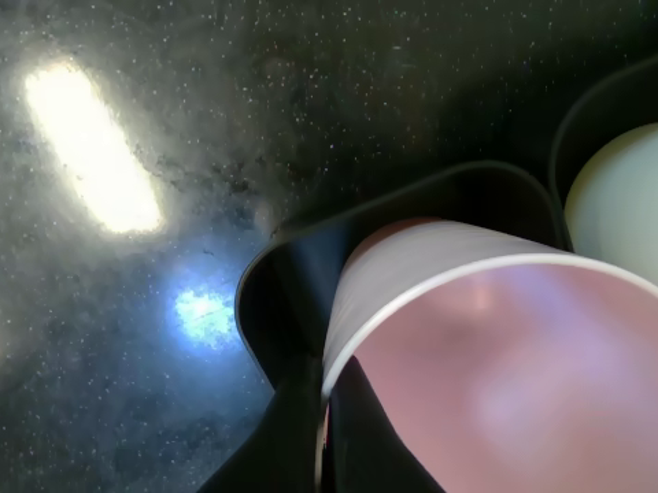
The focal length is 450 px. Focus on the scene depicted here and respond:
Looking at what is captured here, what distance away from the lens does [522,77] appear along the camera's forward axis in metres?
0.152

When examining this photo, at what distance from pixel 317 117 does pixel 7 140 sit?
0.328 ft

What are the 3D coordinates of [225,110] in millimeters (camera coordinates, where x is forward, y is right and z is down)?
(141, -33, -44)

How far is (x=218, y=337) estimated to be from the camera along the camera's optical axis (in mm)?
163

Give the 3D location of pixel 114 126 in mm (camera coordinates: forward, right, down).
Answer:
(138, -69, -39)

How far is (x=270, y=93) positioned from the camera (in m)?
0.142

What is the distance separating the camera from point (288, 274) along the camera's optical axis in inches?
6.24

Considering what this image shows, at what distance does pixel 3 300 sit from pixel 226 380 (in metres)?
0.085

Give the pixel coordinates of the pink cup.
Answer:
(516, 363)

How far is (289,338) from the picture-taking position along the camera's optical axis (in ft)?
0.542

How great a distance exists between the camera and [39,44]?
12.9 cm

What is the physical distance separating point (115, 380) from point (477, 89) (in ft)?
0.545

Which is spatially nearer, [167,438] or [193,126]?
[193,126]

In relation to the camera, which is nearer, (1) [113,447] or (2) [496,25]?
(2) [496,25]

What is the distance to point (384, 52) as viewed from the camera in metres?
0.144

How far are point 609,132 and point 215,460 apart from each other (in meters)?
0.164

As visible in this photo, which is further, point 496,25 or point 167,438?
point 167,438

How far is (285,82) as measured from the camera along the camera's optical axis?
0.464 feet
